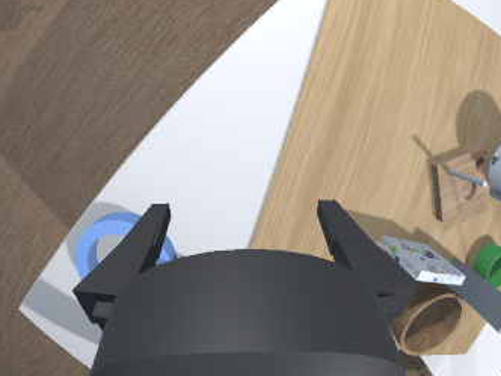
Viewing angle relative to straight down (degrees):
15 degrees
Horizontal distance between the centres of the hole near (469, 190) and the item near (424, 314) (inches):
5.6 in
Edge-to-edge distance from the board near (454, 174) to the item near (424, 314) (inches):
2.4 in
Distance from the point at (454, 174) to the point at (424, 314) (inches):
7.0 in
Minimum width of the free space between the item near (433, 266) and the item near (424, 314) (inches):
0.7 in
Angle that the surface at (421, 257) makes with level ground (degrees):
90 degrees
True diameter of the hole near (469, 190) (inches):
0.9 in
